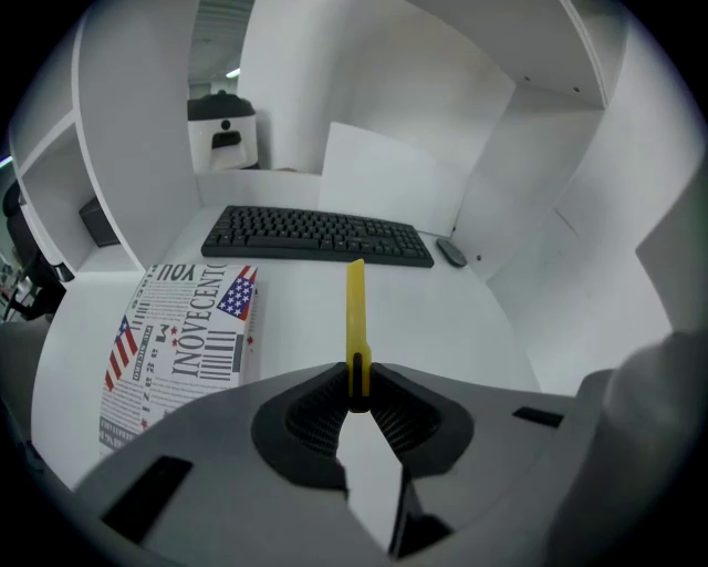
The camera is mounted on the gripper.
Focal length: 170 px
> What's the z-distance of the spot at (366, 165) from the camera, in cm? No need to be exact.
32 cm.
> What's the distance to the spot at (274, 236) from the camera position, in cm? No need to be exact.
26 cm.
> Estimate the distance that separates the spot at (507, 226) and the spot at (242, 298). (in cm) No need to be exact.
52 cm.
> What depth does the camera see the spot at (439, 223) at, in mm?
433 mm.
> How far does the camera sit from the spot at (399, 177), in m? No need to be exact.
0.35 m.
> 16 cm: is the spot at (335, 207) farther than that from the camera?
Yes.
